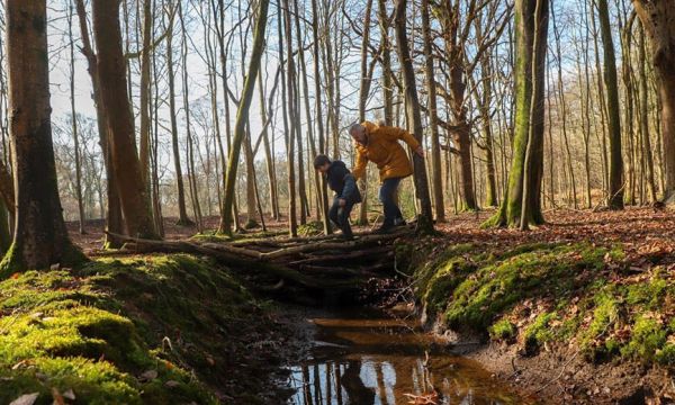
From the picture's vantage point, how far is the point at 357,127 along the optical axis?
8633 mm

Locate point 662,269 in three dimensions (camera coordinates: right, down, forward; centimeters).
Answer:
(283, 58, 433)

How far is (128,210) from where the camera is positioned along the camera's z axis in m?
8.50

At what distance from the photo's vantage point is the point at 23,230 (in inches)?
213

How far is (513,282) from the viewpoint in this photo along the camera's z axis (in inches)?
216

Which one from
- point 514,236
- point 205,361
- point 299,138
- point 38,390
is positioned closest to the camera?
point 38,390

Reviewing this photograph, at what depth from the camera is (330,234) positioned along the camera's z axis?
988cm

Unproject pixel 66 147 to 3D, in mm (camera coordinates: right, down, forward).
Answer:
(-22041, -4445, 40531)

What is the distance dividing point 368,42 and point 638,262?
1221 cm

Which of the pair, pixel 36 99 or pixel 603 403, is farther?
pixel 36 99

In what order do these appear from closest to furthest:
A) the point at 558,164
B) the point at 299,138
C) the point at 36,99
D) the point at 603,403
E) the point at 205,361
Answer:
the point at 603,403, the point at 205,361, the point at 36,99, the point at 299,138, the point at 558,164

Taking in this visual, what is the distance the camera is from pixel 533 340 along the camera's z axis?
182 inches

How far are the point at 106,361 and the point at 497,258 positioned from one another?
4.90 meters

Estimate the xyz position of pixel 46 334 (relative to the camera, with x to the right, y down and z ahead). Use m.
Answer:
(-1.77, 0.80, 3.03)

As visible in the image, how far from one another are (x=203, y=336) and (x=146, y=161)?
9.51 metres

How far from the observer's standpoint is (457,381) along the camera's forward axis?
4.63m

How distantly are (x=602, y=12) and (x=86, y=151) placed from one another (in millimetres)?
38934

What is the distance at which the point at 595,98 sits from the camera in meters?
30.1

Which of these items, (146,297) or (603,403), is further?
(146,297)

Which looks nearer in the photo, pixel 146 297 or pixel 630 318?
pixel 630 318

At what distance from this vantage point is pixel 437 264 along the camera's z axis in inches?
289

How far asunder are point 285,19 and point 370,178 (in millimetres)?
24952

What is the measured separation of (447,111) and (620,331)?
58.6 ft
